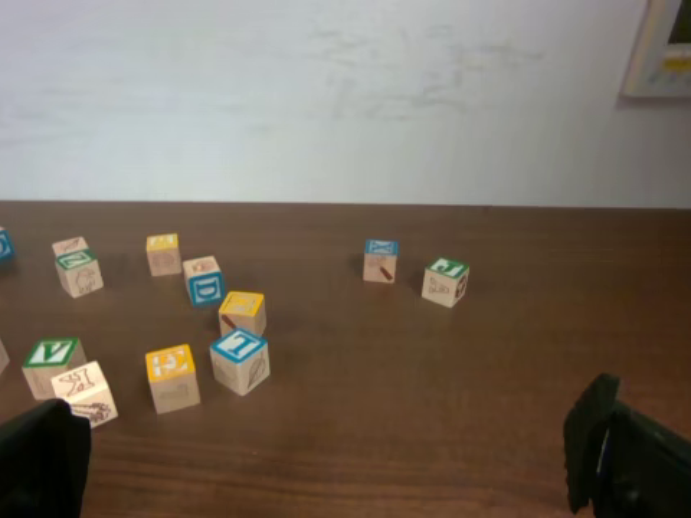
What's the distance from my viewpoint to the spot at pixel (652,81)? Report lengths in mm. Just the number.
569
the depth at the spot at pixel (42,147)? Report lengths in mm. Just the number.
588
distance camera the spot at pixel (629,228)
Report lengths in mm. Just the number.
596
